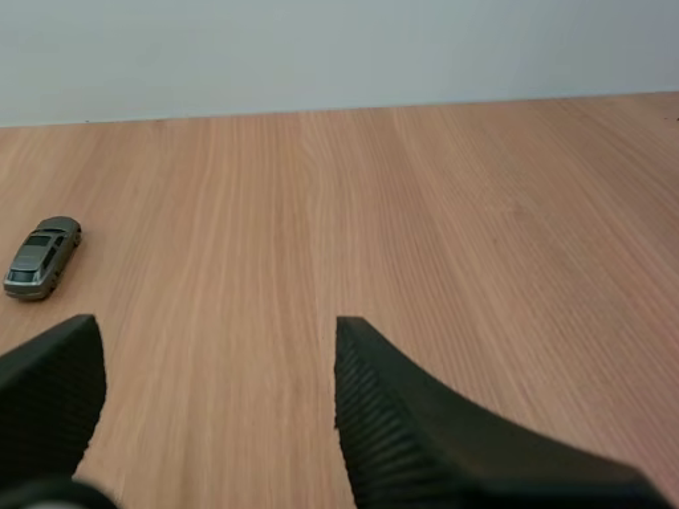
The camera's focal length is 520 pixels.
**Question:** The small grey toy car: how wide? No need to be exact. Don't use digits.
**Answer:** Three centimetres.

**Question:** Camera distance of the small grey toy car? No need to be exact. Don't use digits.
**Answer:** Thirty centimetres.

